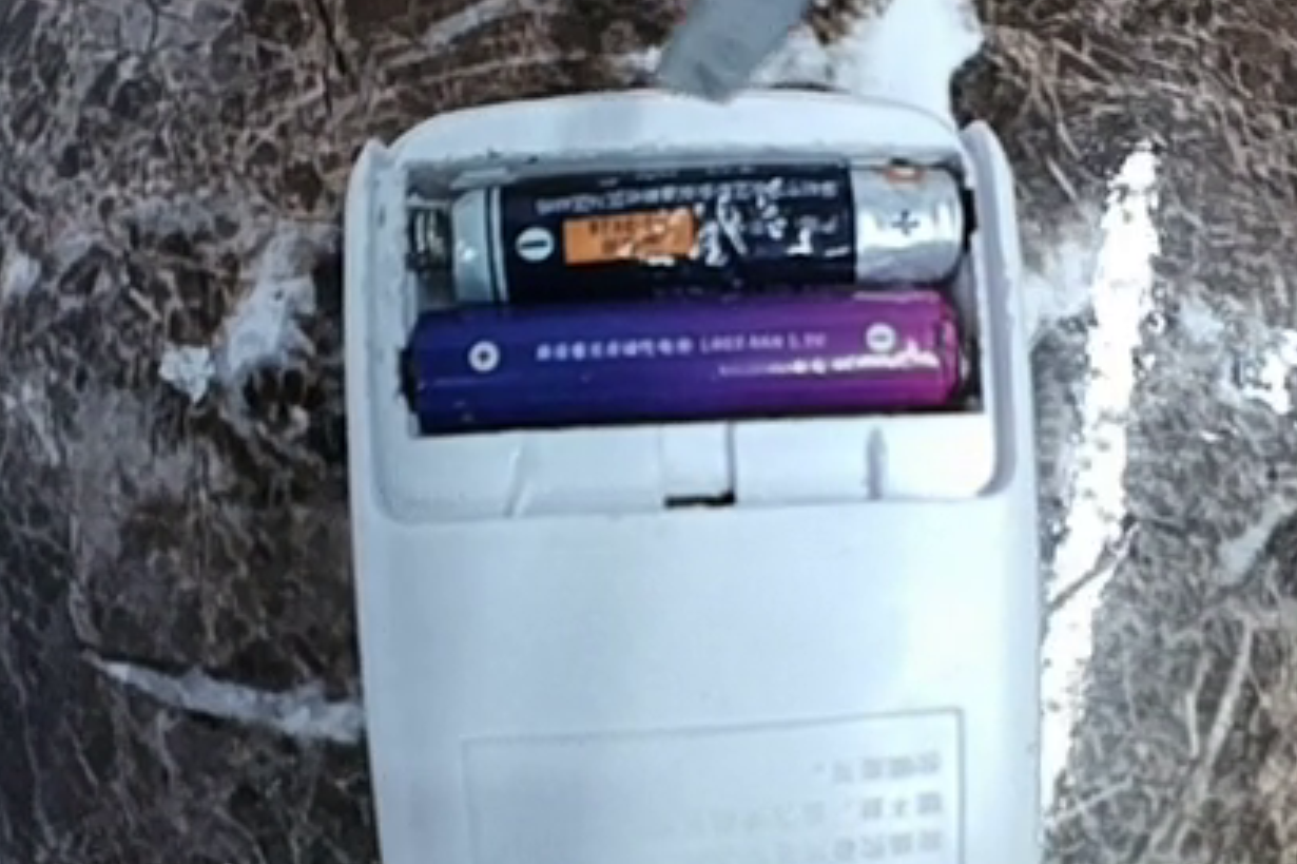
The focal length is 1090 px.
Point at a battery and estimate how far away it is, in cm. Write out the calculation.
Location: (868, 349)
Endpoints: (402, 371), (959, 346)
Size in pixels = sqrt((959 - 402)^2 + (371 - 346)^2) = 558 px
Actual size: about 4.3 cm
Distance = focal length * actual size / size in pixels = 1090 * 4.3 / 558 = 8.4 cm
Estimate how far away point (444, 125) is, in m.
0.081
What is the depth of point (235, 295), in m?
0.097
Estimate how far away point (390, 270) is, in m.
0.080
